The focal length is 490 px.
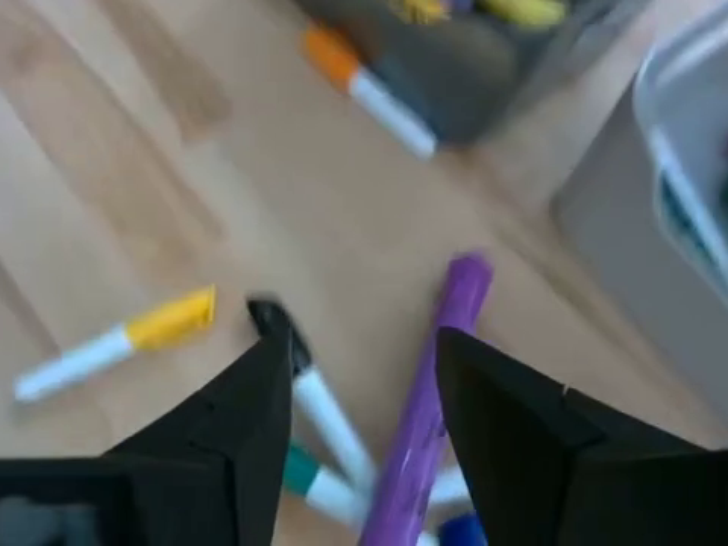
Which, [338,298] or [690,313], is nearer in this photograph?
[690,313]

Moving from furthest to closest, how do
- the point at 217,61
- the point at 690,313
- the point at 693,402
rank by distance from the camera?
1. the point at 217,61
2. the point at 693,402
3. the point at 690,313

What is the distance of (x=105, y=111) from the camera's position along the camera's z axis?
23.3 centimetres

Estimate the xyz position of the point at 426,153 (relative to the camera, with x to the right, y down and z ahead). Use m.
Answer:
(0.028, -0.055, 0.231)

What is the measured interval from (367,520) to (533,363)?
0.295 ft

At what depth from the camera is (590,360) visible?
0.682 ft

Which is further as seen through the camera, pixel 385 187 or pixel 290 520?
pixel 385 187

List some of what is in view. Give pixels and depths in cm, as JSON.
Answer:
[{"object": "orange-capped marker", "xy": [369, 91], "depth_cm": 23.6}]

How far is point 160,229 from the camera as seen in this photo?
0.708 ft

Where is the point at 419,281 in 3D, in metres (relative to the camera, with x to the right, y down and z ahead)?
(0.023, 0.003, 0.214)

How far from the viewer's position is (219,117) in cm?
23.4

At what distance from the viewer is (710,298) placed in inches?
6.40

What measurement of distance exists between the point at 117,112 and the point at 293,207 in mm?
102

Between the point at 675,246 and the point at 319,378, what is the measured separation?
12.9 cm

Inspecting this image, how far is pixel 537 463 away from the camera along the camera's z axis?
2.95 inches

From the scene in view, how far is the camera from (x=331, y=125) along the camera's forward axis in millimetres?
236

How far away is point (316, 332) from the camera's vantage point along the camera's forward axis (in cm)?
20.5
